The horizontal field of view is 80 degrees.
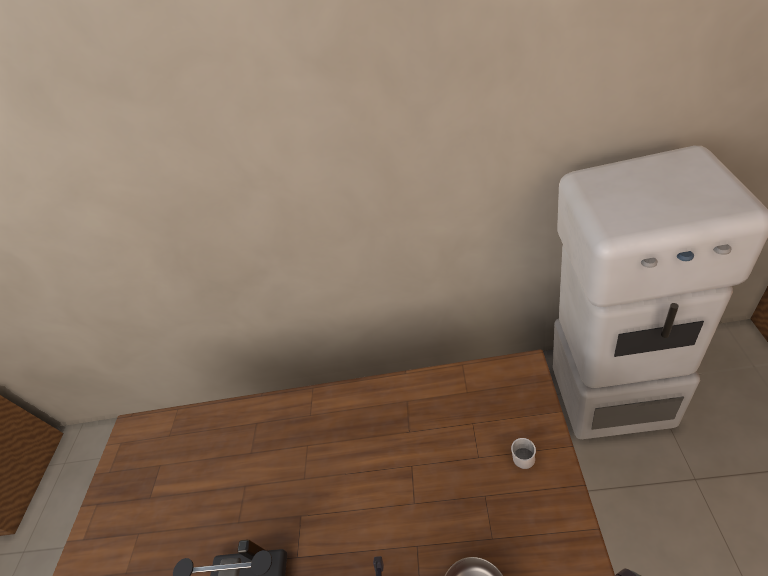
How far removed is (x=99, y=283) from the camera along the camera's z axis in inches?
84.76

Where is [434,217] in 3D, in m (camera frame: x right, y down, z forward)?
(0.211, -0.295, 1.919)

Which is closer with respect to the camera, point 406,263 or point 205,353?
point 406,263

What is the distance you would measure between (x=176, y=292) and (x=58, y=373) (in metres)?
1.124

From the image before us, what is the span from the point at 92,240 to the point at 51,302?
1.771 ft

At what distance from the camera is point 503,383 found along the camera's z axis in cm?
164.9

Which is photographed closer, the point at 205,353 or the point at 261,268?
the point at 261,268

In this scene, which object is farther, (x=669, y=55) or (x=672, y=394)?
(x=672, y=394)

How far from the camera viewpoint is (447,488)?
1.451 metres

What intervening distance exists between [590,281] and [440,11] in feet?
3.120

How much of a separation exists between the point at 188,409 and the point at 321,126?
1266mm

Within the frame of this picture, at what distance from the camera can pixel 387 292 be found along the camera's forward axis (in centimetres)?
224.5

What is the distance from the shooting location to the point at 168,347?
252.4 cm

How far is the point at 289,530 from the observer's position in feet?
4.862

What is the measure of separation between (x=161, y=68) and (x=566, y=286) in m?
1.673

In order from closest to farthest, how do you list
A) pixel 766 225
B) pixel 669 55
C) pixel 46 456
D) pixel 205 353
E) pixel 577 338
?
1. pixel 766 225
2. pixel 669 55
3. pixel 577 338
4. pixel 205 353
5. pixel 46 456

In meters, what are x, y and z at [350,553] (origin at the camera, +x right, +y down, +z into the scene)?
(-0.102, 0.806, 1.392)

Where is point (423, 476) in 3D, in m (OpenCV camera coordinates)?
(0.129, 0.615, 1.495)

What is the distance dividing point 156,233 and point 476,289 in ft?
4.820

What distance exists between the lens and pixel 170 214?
6.154ft

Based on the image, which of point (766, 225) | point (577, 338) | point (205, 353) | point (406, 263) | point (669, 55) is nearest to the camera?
point (766, 225)

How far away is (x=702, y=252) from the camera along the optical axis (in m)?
1.347

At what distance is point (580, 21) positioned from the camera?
4.570 ft
